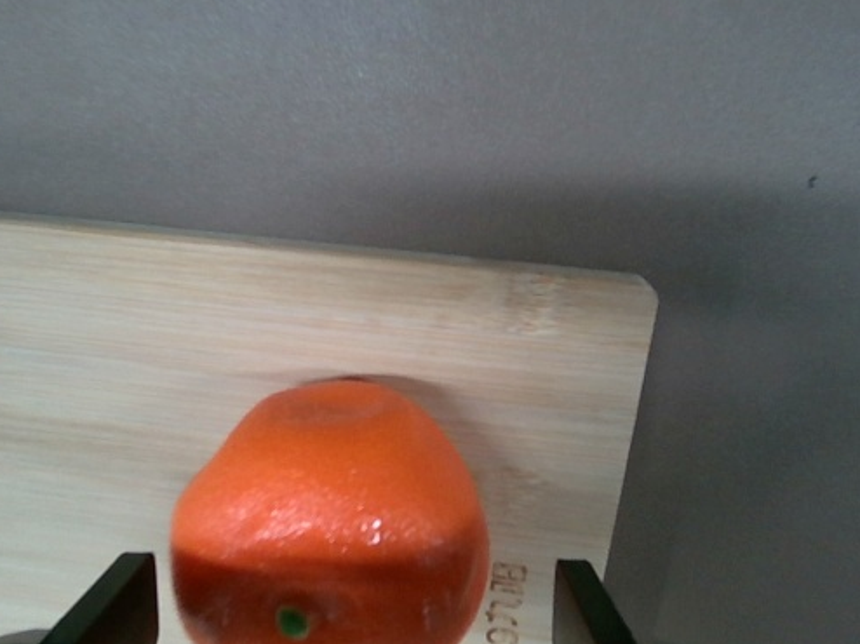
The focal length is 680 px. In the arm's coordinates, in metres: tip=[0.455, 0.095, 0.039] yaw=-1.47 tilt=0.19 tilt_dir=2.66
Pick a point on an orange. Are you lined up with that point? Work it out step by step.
Orange: pixel (329, 542)
Spot straight below the gripper: (356, 596)
Gap right in the image ≈ -0.001 m
Gap up in the image ≈ 0.027 m
Image right, in the arm's axes = (cos(yaw), sin(yaw)) = (cos(-1.47), sin(-1.47)) = (0.101, -0.995)
Image up, in the arm's axes = (-sin(yaw), cos(yaw)) = (0.995, 0.101)
Move = gap right · image right + gap up · image up = -0.001 · (0.101, -0.995) + 0.027 · (0.995, 0.101) = (0.027, 0.004) m
New position = tip + move = (0.455, 0.095) + (0.027, 0.004) = (0.482, 0.099) m
Length of the move = √(0.027² + 0.004²) = 0.027 m
Lined up (within 0.02 m)? 0.027 ≥ 0.02, so no
